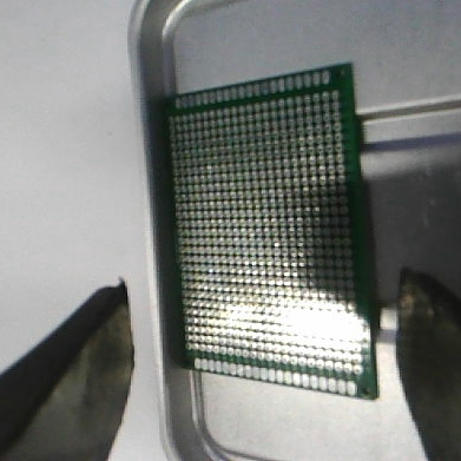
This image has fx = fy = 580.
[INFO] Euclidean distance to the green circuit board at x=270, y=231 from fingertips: 3.8 centimetres.
